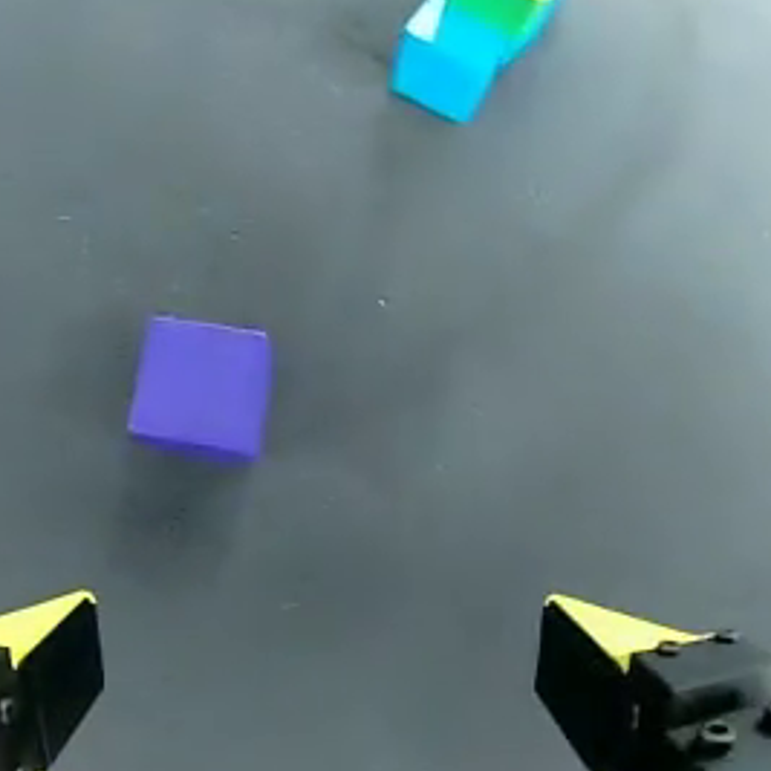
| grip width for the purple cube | 3.3 cm. |
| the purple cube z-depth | 14.2 cm. |
